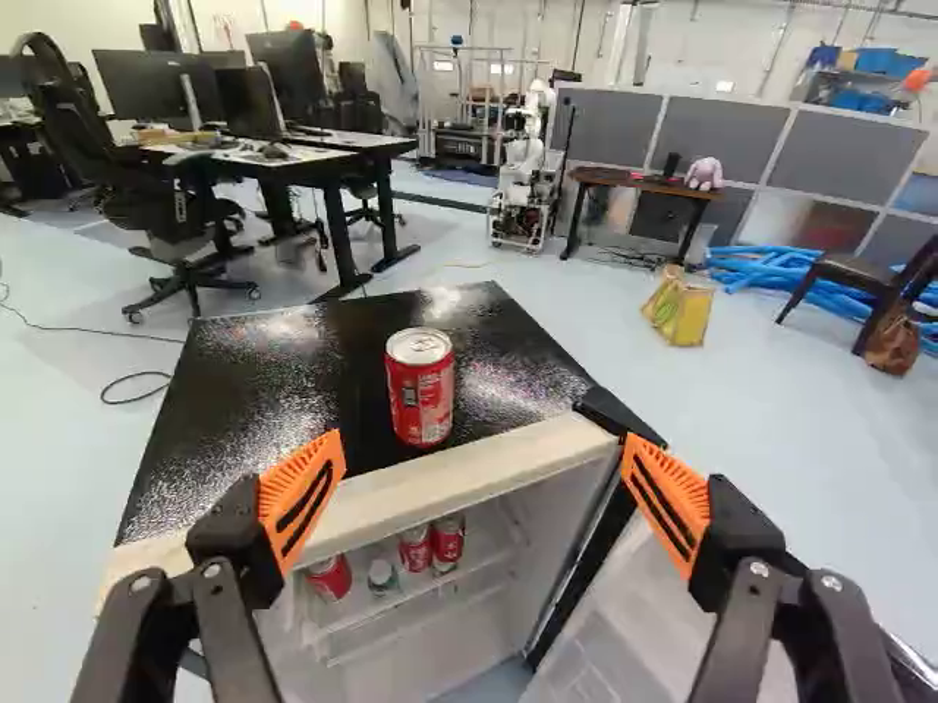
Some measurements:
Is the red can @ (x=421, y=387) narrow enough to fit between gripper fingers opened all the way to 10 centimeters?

yes

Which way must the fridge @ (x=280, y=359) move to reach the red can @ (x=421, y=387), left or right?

right

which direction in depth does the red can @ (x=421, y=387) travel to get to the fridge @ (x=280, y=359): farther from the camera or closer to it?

farther

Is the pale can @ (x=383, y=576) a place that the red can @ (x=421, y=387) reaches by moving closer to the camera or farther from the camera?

farther

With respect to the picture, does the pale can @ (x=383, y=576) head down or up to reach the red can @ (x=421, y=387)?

up

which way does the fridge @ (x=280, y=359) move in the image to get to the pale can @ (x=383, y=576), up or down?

down

